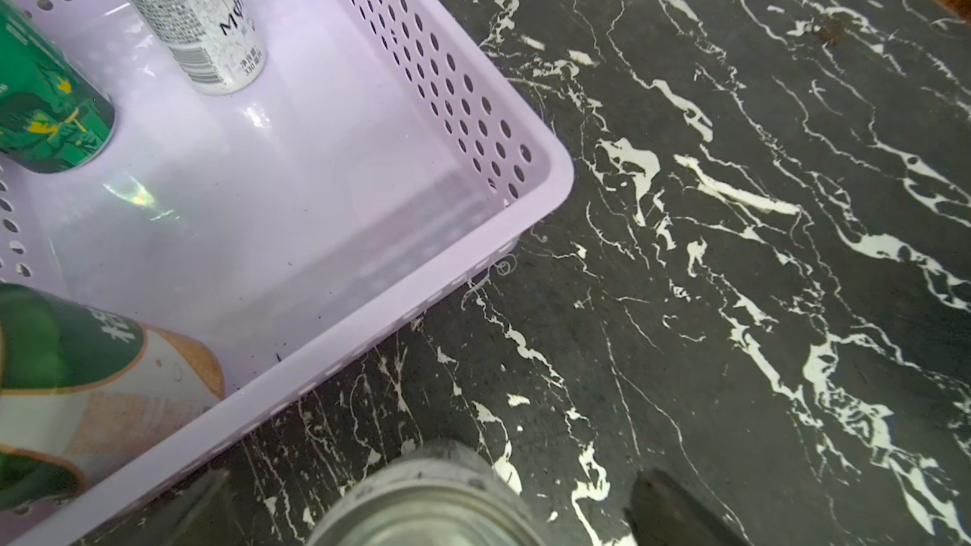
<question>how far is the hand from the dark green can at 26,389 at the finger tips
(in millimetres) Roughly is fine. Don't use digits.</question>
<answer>one hundred seventeen millimetres</answer>
